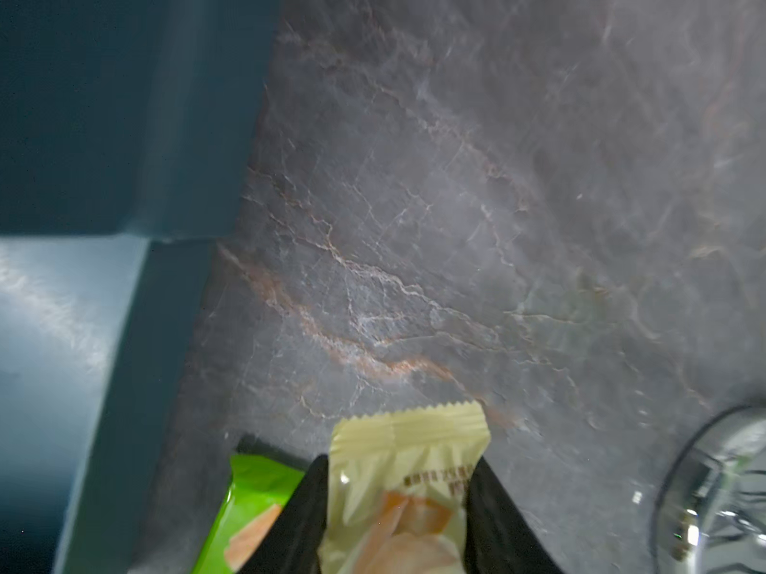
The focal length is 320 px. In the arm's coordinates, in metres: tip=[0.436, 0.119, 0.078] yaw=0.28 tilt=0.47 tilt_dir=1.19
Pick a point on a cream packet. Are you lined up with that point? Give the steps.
Cream packet: at (410, 448)
Where the gripper would land: (400, 468)
Error right in the picture ≈ -0.003 m
Error up in the picture ≈ 0.016 m
Picture right, in the arm's axes = (cos(yaw), sin(yaw)) = (cos(0.28), sin(0.28)) = (0.961, 0.276)
Picture up, in the arm's axes = (-sin(yaw), cos(yaw)) = (-0.276, 0.961)
Move = error right * picture right + error up * picture up = -0.003 * (0.961, 0.276) + 0.016 * (-0.276, 0.961) = (-0.007, 0.015) m
Goal = tip + move = (0.436, 0.119) + (-0.007, 0.015) = (0.429, 0.134) m
Length of the move = sqrt((-0.007)^2 + 0.015^2) = 0.017 m
Lined up (within 0.02 m)? 0.017 < 0.02, so yes
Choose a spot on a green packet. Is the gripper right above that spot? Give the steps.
Green packet: at (246, 498)
Where the gripper would land: (400, 468)
Error right in the picture ≈ -0.050 m
Error up in the picture ≈ -0.036 m
Picture right, in the arm's axes = (cos(yaw), sin(yaw)) = (cos(0.28), sin(0.28)) = (0.961, 0.276)
Picture up, in the arm's axes = (-sin(yaw), cos(yaw)) = (-0.276, 0.961)
Move = error right * picture right + error up * picture up = -0.050 * (0.961, 0.276) + (-0.036) * (-0.276, 0.961) = (-0.038, -0.048) m
Goal = tip + move = (0.436, 0.119) + (-0.038, -0.048) = (0.398, 0.071) m
Length of the move = sqrt((-0.038)^2 + (-0.048)^2) = 0.061 m
Lined up (within 0.02 m)? 0.061 >= 0.02, so no
